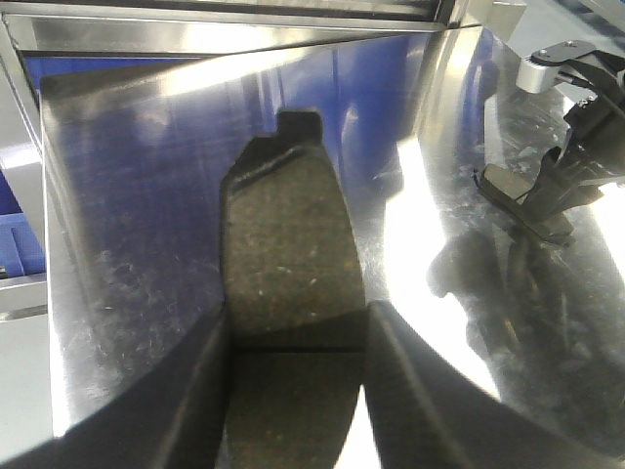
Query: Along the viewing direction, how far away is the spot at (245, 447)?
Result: 11.5cm.
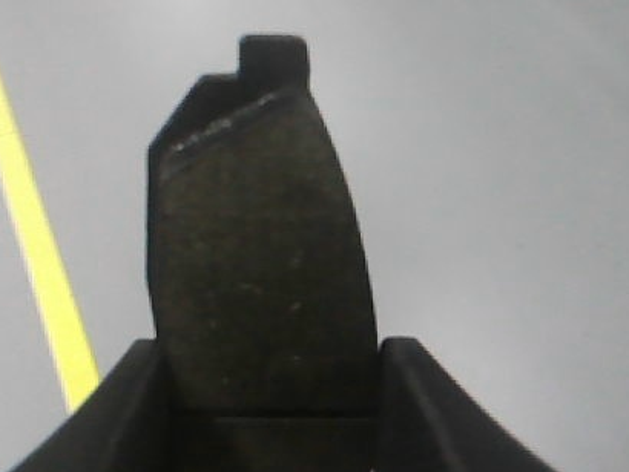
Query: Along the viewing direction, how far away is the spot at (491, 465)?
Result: 8.4cm.
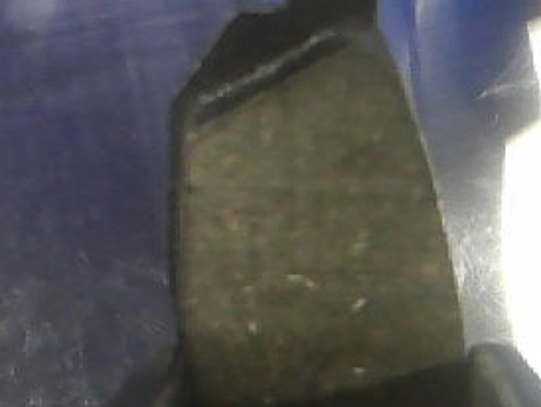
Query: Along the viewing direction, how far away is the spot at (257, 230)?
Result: 11.0cm.
